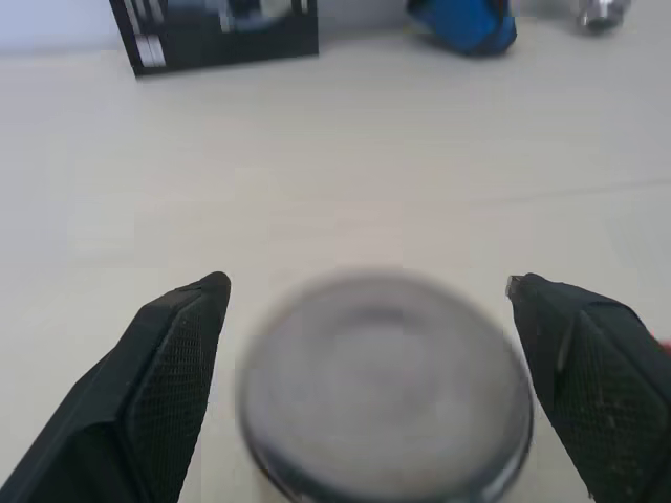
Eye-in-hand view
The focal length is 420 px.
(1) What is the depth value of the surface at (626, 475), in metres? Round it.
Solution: 0.06 metres
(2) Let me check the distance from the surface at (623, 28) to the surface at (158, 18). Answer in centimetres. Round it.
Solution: 49 centimetres
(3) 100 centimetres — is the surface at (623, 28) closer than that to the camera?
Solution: yes
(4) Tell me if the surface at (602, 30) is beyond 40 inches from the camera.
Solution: no
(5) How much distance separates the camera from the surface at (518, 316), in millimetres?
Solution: 94 millimetres
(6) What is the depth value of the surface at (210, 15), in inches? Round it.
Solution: 14 inches
